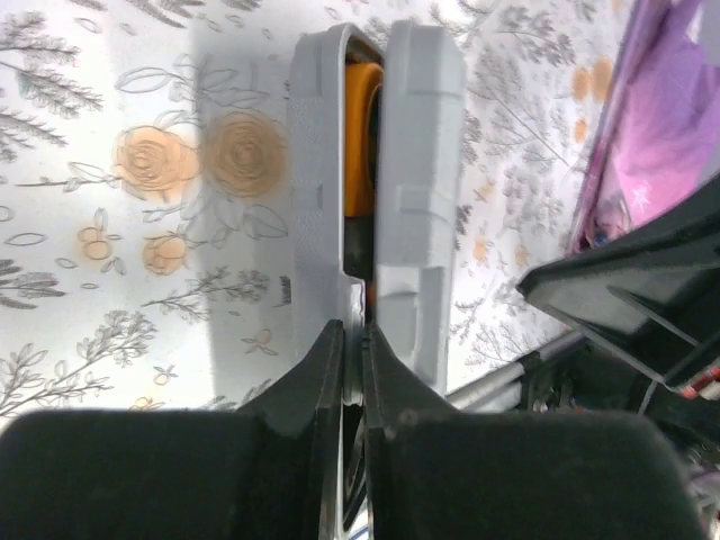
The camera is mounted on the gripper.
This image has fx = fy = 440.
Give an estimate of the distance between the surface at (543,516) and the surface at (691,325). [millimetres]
215 millimetres
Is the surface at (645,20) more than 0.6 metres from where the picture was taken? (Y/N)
N
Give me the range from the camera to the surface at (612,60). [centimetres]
40.4 centimetres
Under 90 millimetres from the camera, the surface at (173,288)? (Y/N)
N
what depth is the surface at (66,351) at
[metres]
0.172 metres
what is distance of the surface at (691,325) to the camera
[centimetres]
19.5 centimetres
